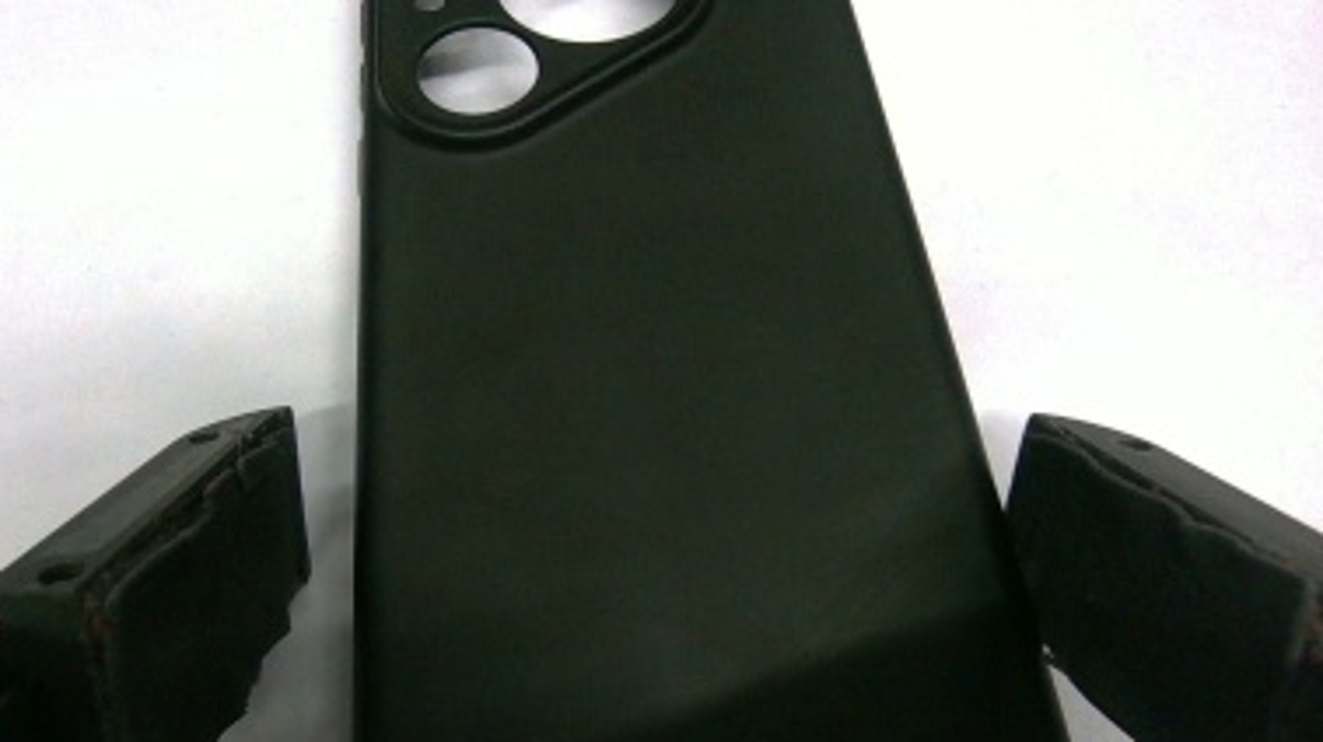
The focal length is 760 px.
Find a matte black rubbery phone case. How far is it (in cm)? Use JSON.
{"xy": [698, 642], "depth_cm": 8.1}
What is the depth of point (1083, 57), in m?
0.124
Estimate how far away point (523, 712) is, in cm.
7.9
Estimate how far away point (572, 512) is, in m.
0.086
